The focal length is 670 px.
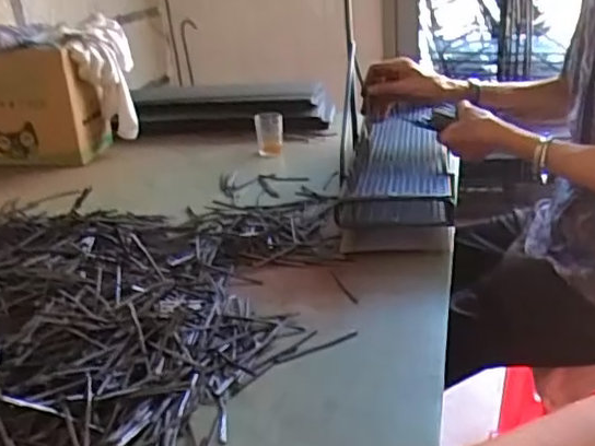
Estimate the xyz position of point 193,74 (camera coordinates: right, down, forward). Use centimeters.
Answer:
(-36.5, -51.7, 235.0)

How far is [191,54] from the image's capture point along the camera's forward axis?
224.2cm

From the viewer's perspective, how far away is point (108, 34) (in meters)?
1.442

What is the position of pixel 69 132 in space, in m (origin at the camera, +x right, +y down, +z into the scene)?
(-0.497, -0.196, 1.466)

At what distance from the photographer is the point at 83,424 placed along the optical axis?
1.922 feet

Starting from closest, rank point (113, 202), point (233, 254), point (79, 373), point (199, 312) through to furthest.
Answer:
point (79, 373) < point (199, 312) < point (233, 254) < point (113, 202)

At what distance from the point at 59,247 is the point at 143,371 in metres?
0.351

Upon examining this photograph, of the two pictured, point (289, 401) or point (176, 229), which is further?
point (176, 229)

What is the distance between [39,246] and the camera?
93.3 centimetres

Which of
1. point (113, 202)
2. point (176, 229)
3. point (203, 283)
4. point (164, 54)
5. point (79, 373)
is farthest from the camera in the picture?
point (164, 54)

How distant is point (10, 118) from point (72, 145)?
0.460ft

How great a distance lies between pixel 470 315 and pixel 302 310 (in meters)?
0.275

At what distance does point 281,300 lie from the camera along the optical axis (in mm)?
810

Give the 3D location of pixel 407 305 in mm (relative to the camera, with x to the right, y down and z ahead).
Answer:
(127, 96, 781)

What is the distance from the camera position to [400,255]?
899 mm

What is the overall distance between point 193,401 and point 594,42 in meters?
0.660

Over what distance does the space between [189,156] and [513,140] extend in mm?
796

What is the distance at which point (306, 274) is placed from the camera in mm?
874

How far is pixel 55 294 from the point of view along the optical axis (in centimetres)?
79.3

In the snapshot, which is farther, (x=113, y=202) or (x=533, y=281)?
(x=113, y=202)

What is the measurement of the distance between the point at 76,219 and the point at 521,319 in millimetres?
648

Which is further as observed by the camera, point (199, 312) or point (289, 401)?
point (199, 312)

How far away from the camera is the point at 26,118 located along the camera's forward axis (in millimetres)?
1453
